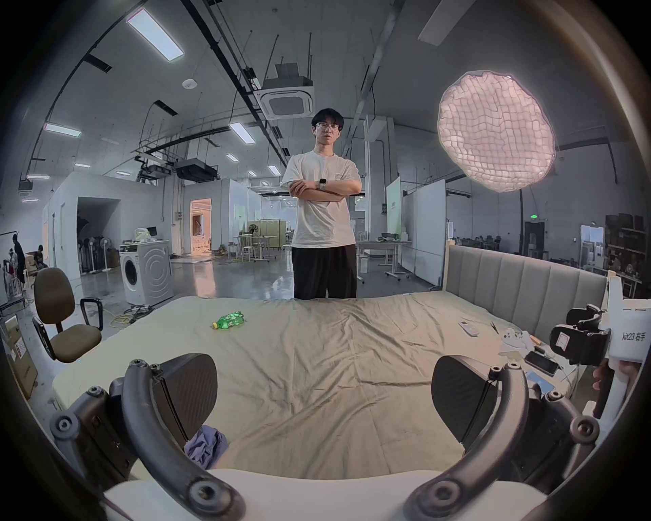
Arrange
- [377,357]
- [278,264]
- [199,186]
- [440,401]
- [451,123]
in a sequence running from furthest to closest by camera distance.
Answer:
[199,186] → [278,264] → [451,123] → [377,357] → [440,401]

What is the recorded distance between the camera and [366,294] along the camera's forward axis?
2.781m

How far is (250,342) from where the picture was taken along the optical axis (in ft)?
2.288

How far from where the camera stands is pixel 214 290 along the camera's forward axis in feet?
9.755

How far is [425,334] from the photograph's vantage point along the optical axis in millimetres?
732

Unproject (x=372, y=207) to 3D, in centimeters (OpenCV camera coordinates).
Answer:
(152.1, -174.6, 599.1)

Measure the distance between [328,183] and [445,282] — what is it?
110.9 cm

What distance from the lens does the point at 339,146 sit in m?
6.533

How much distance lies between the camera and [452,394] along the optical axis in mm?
61

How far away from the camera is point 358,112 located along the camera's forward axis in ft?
13.974

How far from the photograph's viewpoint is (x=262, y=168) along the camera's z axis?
7078 mm

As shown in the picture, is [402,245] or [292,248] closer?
[292,248]

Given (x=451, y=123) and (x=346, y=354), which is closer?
(x=346, y=354)

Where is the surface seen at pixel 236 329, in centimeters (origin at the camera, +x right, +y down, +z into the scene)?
(-41.2, 31.5, 79.6)

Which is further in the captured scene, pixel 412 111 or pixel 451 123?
pixel 412 111

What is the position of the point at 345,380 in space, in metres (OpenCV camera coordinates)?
(0.059, 0.358, 0.511)

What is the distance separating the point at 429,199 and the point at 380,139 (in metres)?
4.092

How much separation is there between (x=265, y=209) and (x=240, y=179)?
169.6 centimetres

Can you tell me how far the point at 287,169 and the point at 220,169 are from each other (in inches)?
291.30

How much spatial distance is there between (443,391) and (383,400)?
0.477 metres

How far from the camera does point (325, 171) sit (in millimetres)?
1063

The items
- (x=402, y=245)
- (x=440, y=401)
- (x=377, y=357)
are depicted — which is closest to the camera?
(x=440, y=401)

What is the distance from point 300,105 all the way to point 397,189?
272.1cm
